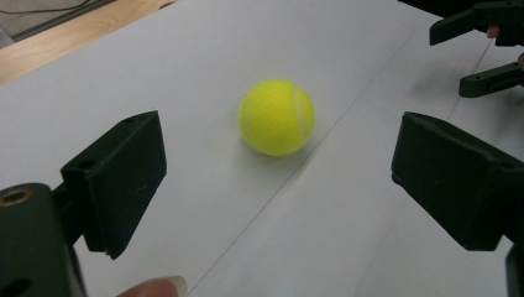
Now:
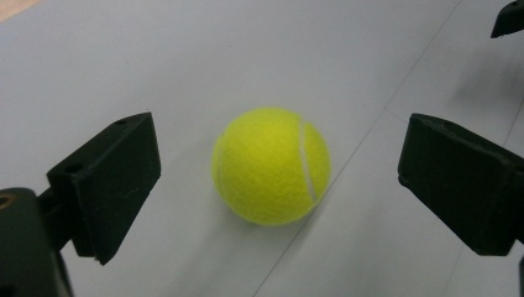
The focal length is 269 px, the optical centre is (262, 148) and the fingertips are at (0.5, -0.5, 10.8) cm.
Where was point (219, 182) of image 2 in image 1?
[243, 126]
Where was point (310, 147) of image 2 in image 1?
[301, 102]
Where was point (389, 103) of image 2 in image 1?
[362, 93]
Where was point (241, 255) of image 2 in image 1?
[255, 182]
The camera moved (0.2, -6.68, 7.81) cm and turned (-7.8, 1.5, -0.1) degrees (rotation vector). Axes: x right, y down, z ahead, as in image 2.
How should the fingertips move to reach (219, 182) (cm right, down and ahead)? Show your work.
Match in image 1: (243, 126)
Lens distortion: small
With the camera's turn undone = (243, 126) rotated by (7.8, -1.5, 0.1) degrees = (235, 88)
Disparity in y = 88 - 182 = -94 px
Pixels from centre = 88 - 148 = -60 px
Depth = (focal length * move down - pixels from centre * move ahead) / disparity = (269 * (-6.68) - (-60) * 7.81) / (-94) = (-1796.92 - (-468.6)) / (-94) = -1328.32 / (-94) = 14.1 cm
Right of the camera = (x - centre x) * depth / focal length = (219 - 262) * 14.1 / 269 = -2.3 cm
Down from the camera = (y - centre y) * depth / focal length = (182 - 148) * 14.1 / 269 = 1.8 cm
From the fingertips = (right, down, depth) - fingertips = (-2.3, 1.8, 14.1) - (0.5, -0.5, 10.8) = (-2.8, 2.3, 3.3) cm
Would closing now pinch that exact spot? no
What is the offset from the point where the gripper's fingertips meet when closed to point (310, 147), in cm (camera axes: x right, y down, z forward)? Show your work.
Match in image 1: (301, 102)
Lens distortion: small
With the camera's turn undone = (301, 102) rotated by (7.8, -1.5, 0.1) degrees = (295, 63)
Disparity in y = 63 - 147 = -84 px
Pixels from centre = 63 - 148 = -85 px
Depth = (focal length * move down - pixels from centre * move ahead) / disparity = (269 * (-6.68) - (-85) * 7.81) / (-84) = (-1796.92 - (-663.85)) / (-84) = -1133.07 / (-84) = 13.5 cm
Right of the camera = (x - centre x) * depth / focal length = (310 - 262) * 13.5 / 269 = 2.4 cm
Down from the camera = (y - centre y) * depth / focal length = (147 - 148) * 13.5 / 269 = -0.1 cm
From the fingertips = (right, down, depth) - fingertips = (2.4, -0.1, 13.5) - (0.5, -0.5, 10.8) = (1.9, 0.4, 2.7) cm
Would closing now pinch that exact spot? no
